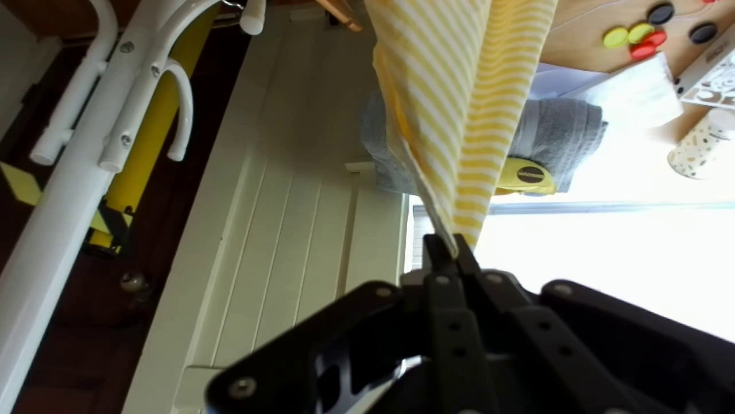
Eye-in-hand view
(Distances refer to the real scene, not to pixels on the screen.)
Pixel x=519, y=262 lies at a distance from pixel x=465, y=338 of about 98.2 cm.
Pixel x=711, y=72 lies at a distance from pixel x=290, y=337 of about 81.7 cm.
Pixel x=477, y=208 lies at a distance from pixel x=530, y=145 of about 62.6 cm.
